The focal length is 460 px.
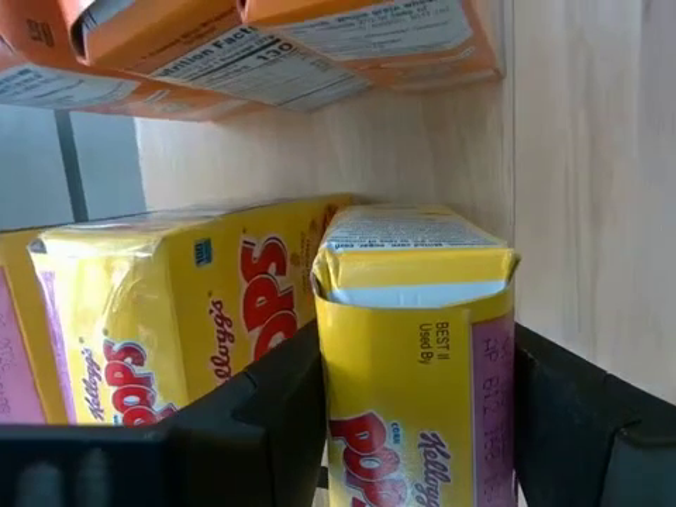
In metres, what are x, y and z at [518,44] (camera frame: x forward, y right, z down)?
(0.300, 0.123, -0.142)

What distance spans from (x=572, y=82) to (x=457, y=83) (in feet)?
0.567

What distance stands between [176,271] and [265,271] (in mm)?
31

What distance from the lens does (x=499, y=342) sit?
0.077m

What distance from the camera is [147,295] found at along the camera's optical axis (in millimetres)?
103

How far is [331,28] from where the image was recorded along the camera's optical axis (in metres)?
0.094

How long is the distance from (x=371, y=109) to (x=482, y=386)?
0.142 m

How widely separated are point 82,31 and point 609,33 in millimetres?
302

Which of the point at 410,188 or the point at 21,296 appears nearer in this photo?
the point at 21,296

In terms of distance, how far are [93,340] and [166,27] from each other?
0.232ft

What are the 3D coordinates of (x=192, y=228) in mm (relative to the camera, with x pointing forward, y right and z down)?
(109, -33, -6)

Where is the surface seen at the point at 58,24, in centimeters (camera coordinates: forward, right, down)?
(12.1, -7.0, -5.8)

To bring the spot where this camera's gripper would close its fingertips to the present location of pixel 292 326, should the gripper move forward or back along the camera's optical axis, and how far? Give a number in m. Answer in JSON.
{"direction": "forward", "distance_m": 0.033}

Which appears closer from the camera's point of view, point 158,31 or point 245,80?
point 158,31

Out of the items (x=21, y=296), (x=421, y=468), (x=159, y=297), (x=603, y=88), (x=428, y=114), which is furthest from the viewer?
(x=603, y=88)

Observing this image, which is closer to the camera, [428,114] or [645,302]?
[428,114]

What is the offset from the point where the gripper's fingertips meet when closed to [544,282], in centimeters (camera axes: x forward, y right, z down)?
(21.4, 13.2, 0.1)

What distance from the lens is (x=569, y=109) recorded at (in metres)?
0.295

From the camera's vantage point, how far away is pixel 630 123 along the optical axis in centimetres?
28.2

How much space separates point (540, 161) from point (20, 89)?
0.289 meters

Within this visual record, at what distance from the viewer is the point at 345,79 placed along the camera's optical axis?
15.8cm

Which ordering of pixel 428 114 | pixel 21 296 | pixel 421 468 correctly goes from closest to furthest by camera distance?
1. pixel 421 468
2. pixel 21 296
3. pixel 428 114

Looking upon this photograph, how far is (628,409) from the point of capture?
0.059 m

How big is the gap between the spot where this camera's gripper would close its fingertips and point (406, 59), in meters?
0.074

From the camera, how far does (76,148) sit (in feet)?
5.149

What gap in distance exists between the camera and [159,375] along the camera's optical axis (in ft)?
0.351

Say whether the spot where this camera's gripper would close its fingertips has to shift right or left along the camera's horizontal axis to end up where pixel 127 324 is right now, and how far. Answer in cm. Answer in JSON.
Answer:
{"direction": "left", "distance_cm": 6.6}
